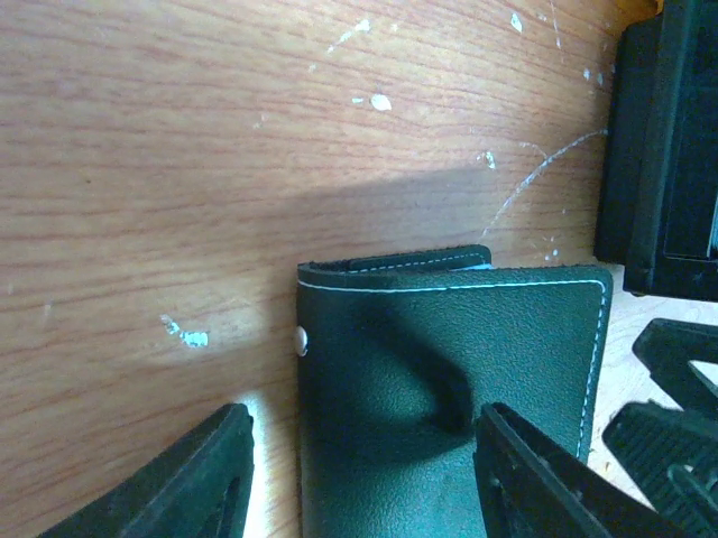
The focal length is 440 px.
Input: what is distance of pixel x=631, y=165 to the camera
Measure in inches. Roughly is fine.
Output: 7 inches
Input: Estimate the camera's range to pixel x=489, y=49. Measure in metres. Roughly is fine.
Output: 0.14 metres
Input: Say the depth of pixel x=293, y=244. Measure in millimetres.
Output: 101 millimetres
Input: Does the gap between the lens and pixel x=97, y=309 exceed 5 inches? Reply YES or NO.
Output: NO
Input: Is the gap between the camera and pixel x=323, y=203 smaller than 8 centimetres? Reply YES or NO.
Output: NO
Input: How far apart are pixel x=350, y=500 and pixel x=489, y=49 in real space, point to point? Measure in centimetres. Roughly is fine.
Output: 13 centimetres
